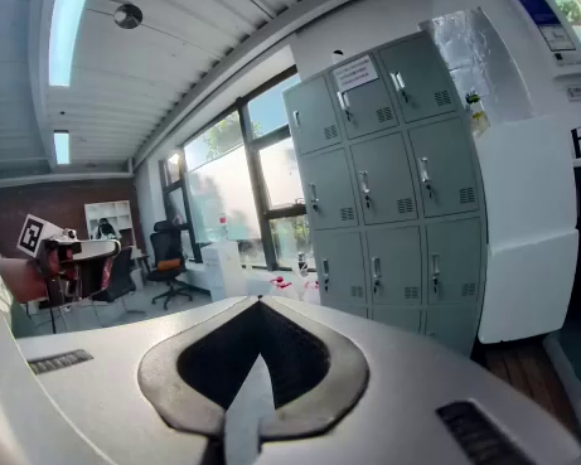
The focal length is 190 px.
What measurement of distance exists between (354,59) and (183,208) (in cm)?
331.8

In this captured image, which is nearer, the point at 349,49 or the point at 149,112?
the point at 349,49

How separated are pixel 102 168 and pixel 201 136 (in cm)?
297.2

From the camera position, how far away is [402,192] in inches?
34.00

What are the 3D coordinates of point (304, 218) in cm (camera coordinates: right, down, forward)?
(14.8, -14.4, 201.3)

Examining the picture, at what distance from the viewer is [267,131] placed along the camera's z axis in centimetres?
197.2

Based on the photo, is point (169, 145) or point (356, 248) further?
point (169, 145)

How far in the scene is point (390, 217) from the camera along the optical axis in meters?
0.923

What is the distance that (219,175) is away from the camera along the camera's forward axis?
2.505 m

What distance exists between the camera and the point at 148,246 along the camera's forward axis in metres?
3.552

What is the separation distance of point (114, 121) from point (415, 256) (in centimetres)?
388.9

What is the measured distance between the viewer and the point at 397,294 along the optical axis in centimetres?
98.5

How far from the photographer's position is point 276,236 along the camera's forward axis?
225.1 centimetres

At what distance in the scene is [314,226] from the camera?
3.759ft

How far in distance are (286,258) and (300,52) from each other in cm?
216.0

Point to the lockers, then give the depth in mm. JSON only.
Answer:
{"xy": [396, 193], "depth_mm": 879}

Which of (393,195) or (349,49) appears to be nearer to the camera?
(393,195)

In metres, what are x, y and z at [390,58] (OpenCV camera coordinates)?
(0.546, -0.851, 0.687)
